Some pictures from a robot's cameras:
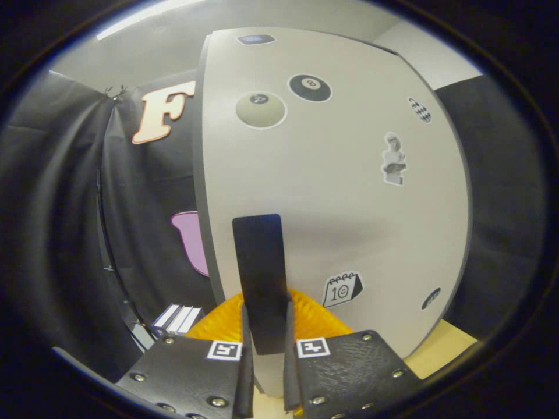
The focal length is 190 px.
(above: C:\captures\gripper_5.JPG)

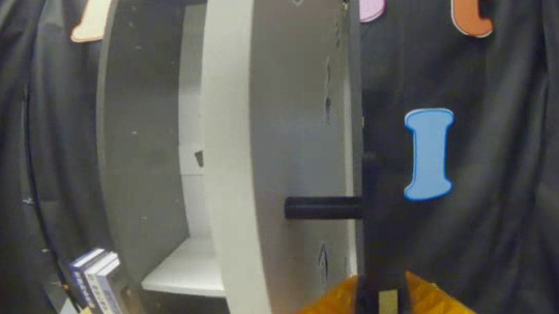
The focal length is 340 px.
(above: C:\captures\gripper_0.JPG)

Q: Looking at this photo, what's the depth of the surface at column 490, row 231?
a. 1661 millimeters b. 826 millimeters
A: b
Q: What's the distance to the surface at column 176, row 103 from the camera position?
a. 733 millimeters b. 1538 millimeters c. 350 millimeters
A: a
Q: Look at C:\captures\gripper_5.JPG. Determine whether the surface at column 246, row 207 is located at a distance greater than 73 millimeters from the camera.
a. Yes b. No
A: a
